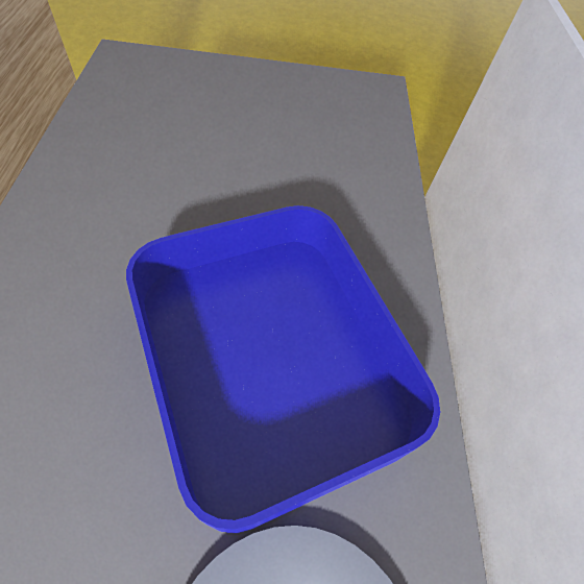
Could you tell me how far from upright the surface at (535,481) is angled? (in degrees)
approximately 0 deg
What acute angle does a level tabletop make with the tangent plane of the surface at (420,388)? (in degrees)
approximately 90 deg
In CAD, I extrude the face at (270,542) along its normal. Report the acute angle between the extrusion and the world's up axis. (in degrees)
approximately 9 deg
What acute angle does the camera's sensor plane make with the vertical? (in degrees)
approximately 57 deg
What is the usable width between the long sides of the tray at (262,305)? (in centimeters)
approximately 28.6 centimetres
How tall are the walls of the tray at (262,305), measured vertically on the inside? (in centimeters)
approximately 7.6 centimetres
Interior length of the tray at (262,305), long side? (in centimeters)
approximately 35.5 centimetres
